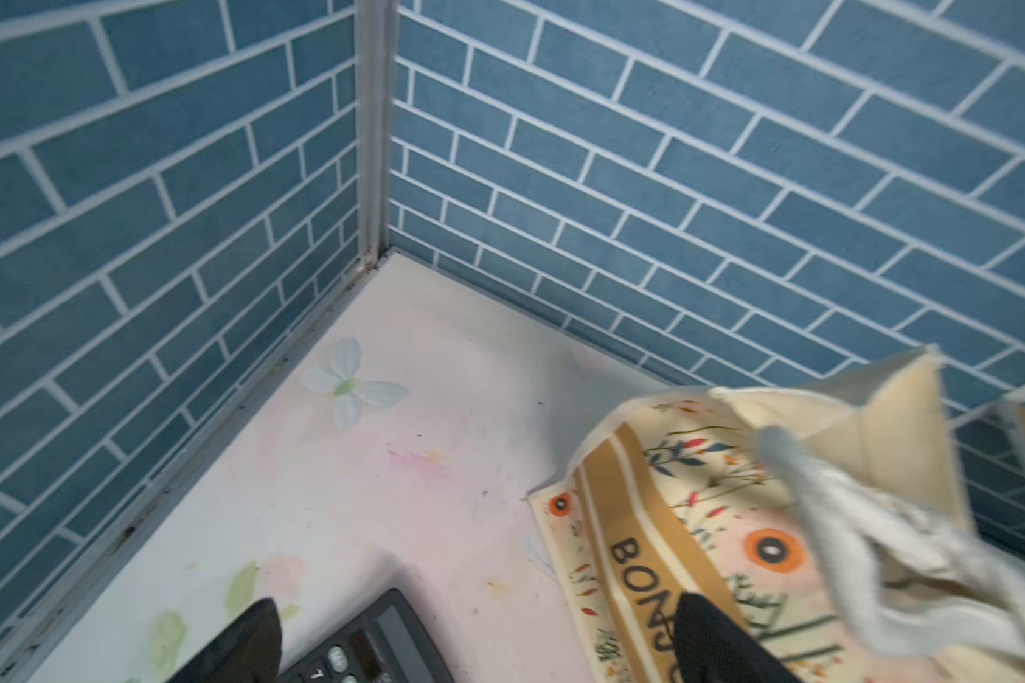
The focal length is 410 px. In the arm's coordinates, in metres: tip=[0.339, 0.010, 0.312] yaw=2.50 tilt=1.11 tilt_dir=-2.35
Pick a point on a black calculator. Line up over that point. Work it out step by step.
Black calculator: at (376, 666)
Spot straight below the gripper: (376, 670)
Error right in the image ≈ 0.000 m
Error up in the image ≈ 0.002 m
Image right, in the arm's axes = (cos(yaw), sin(yaw)) = (cos(2.50), sin(2.50)) = (-0.801, 0.598)
Image up, in the arm's axes = (-sin(yaw), cos(yaw)) = (-0.598, -0.801)
Move = error right · image right + error up · image up = 0.000 · (-0.801, 0.598) + 0.002 · (-0.598, -0.801) = (-0.001, -0.002) m
New position = tip + move = (0.339, 0.010) + (-0.001, -0.002) = (0.338, 0.008) m
Distance to move = √((-0.001)² + (-0.002)²) = 0.002 m
Lined up before the move (within 0.02 m)? 0.002 < 0.02, so yes
